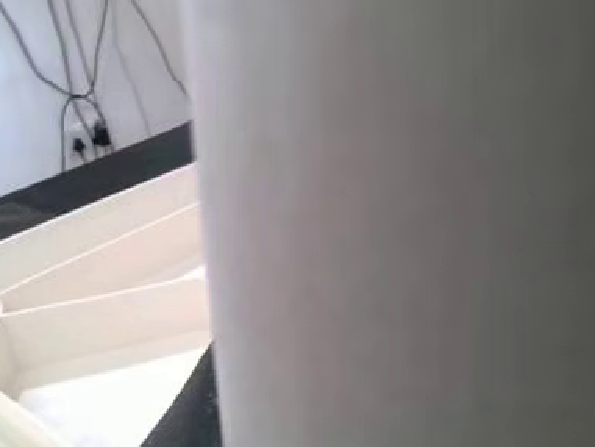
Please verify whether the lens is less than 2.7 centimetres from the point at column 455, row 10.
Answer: Nope.
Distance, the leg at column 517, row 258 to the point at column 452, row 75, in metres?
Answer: It comes to 0.015 metres.
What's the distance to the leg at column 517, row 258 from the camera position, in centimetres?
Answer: Its depth is about 4.7 centimetres.
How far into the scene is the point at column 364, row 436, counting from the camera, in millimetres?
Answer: Depth: 57 millimetres.
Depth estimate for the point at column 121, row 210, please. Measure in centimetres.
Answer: Its depth is about 36.1 centimetres.
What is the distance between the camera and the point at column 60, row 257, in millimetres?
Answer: Roughly 322 millimetres from the viewpoint.
